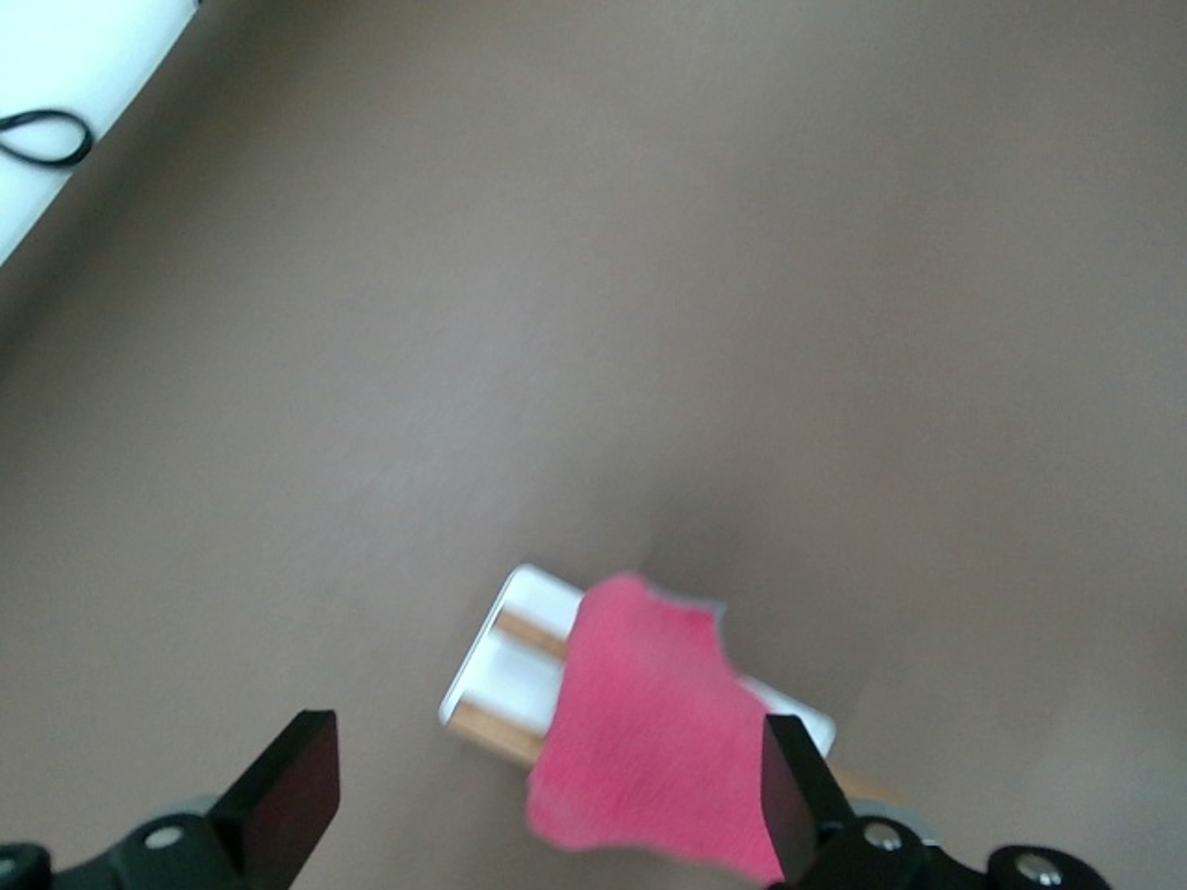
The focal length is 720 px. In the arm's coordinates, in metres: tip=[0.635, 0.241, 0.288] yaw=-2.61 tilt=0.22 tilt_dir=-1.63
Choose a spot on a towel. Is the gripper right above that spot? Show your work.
Towel: at (646, 740)
Spot straight below the gripper: (531, 614)
Error right in the picture ≈ 0.050 m
Error up in the picture ≈ -0.053 m
Picture right, in the arm's axes = (cos(yaw), sin(yaw)) = (cos(-2.61), sin(-2.61)) = (-0.862, -0.507)
Picture up, in the arm's axes = (-sin(yaw), cos(yaw)) = (0.507, -0.862)
Move = error right * picture right + error up * picture up = 0.050 * (-0.862, -0.507) + (-0.053) * (0.507, -0.862) = (-0.070, 0.020) m
Target = tip + move = (0.635, 0.241) + (-0.070, 0.020) = (0.565, 0.261) m
Length of the move = sqrt((-0.070)^2 + 0.020^2) = 0.073 m
Lined up (within 0.02 m)? 0.073 >= 0.02, so no
